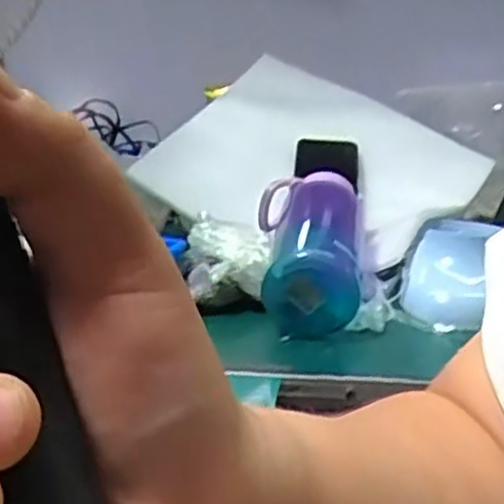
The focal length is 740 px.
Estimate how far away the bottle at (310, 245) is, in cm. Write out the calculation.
Edges: (309, 175), (313, 338)
Physical span ≈ 15.9 cm
Span in the image = sqrt((313 - 309)^2 + (338 - 175)^2) = 163 px
Depth = focal length * physical span / span in the image = 740 * 15.9 / 163 = 72.2 cm
